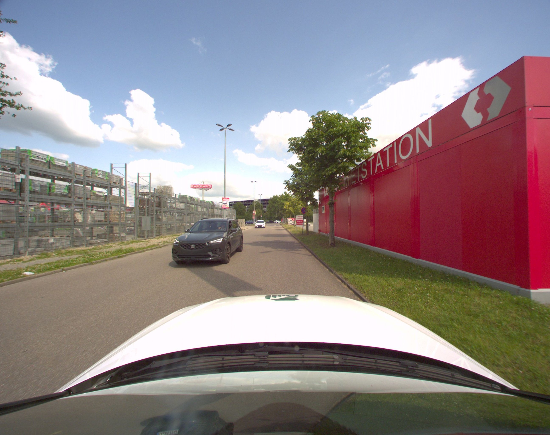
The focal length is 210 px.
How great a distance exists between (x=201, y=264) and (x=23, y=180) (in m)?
8.97

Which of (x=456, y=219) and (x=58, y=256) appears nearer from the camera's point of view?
(x=456, y=219)

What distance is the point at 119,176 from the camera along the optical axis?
14261 mm

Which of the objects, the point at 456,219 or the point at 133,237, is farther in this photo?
the point at 133,237

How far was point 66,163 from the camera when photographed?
10615mm

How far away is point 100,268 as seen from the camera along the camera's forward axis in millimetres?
6992

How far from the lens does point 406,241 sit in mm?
5862

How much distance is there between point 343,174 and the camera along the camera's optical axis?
10665 mm

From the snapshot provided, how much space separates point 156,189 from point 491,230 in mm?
20009

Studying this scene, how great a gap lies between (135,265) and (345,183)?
9.96 meters

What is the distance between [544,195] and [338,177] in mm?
6887

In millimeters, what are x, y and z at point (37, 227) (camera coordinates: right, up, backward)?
(-10388, -459, -8870)

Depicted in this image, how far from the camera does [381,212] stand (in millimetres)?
7199

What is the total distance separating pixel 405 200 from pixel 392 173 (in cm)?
111

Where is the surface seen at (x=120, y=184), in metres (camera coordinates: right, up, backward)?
(-10.38, 2.03, -13.46)

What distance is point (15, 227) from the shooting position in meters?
8.13

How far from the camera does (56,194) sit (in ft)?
33.0

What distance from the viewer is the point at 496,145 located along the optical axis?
11.3 feet

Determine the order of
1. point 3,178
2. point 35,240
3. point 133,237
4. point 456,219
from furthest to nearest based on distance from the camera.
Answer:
point 133,237 → point 35,240 → point 3,178 → point 456,219

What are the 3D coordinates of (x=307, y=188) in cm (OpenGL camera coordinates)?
(234, 223, -1685)

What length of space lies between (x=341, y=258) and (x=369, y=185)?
3.15 metres

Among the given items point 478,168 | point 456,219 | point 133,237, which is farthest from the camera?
point 133,237

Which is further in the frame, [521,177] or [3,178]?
[3,178]
